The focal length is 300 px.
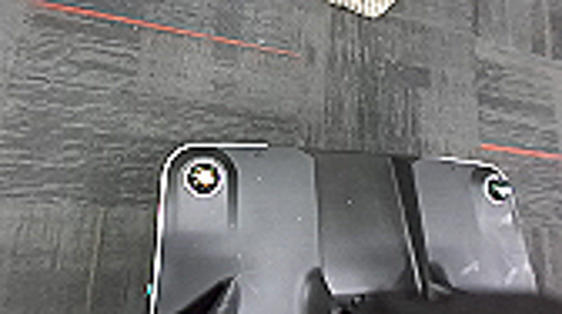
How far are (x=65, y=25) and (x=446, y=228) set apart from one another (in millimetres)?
870

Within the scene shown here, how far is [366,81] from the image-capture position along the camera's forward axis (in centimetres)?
86.3

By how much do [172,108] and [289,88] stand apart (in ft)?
0.98

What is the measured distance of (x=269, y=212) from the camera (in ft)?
1.44

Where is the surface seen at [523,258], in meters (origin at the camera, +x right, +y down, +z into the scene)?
(0.450, 0.171, 0.544)

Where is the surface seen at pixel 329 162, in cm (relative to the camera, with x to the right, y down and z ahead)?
(9.3, -0.6, 53.2)

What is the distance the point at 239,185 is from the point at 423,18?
2.947ft

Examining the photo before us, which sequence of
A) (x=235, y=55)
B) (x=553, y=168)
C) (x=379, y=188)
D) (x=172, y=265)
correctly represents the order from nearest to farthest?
(x=172, y=265), (x=379, y=188), (x=235, y=55), (x=553, y=168)

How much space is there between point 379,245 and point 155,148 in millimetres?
501

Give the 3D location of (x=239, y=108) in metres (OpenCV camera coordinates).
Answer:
(-0.093, -0.140, 0.736)

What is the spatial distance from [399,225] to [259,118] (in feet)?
1.34

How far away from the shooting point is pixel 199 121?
70.2 cm

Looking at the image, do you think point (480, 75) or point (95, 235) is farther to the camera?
point (480, 75)

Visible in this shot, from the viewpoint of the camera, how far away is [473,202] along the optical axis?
552mm

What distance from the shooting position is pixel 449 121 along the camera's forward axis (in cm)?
93.6

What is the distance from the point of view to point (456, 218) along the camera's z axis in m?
0.53

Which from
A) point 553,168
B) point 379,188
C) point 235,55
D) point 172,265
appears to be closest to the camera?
point 172,265

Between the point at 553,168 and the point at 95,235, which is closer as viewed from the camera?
the point at 95,235

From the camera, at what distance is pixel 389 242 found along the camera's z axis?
1.681 ft

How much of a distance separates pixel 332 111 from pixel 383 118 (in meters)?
0.16

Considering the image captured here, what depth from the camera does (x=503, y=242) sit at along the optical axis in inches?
21.42

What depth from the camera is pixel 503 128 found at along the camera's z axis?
39.34 inches
